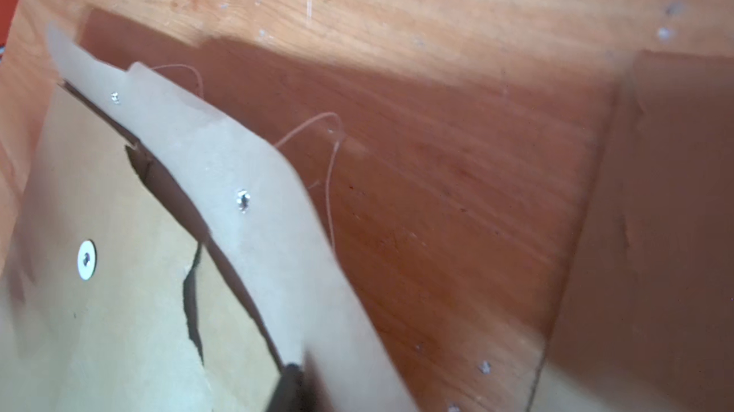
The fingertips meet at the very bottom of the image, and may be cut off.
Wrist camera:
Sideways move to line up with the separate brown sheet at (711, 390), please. Right 3.8 in
